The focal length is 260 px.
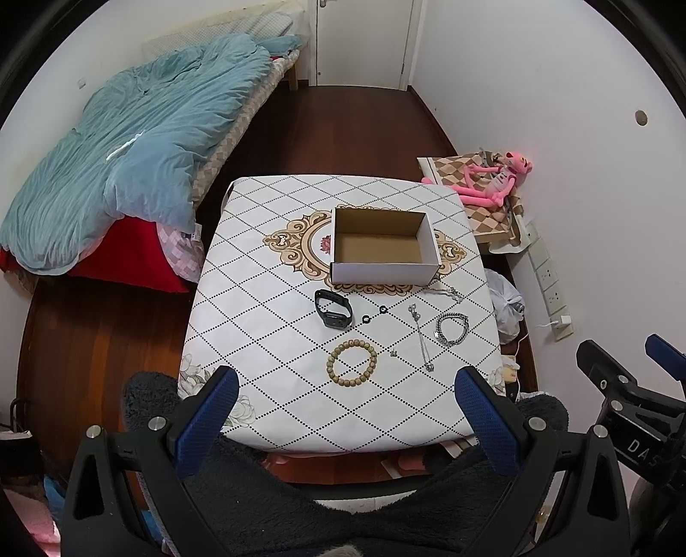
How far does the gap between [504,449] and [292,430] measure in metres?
0.35

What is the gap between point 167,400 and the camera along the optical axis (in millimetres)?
314

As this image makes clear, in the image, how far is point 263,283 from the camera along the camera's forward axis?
45.7 centimetres

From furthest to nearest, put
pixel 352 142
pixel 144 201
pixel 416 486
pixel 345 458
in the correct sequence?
pixel 352 142 > pixel 345 458 > pixel 144 201 > pixel 416 486

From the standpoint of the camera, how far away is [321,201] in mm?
557

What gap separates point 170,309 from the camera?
2.899 ft

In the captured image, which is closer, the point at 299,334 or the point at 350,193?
the point at 299,334

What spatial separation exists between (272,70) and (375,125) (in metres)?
0.80

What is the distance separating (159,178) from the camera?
0.44 m

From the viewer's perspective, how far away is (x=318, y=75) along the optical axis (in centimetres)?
182.1

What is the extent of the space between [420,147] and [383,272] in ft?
4.69

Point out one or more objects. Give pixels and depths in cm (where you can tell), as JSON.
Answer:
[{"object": "wooden bead bracelet", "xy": [353, 363]}, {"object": "silver link bracelet", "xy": [451, 329]}, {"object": "open empty cardboard box", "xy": [384, 247], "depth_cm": 50.3}, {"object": "thin silver chain", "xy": [421, 336]}, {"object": "tiny earring", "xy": [392, 352], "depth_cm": 40.7}, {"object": "black watch", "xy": [333, 309], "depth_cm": 44.2}]

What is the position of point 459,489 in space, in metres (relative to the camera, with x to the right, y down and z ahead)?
(0.161, 0.278, 0.263)

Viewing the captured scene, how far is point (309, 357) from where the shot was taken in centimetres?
40.2

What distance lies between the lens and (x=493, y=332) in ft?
1.42

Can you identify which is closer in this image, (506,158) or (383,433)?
(383,433)

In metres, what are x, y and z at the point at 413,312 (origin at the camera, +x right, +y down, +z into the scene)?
(0.118, 0.037, 0.445)

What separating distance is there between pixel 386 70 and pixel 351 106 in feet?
2.25
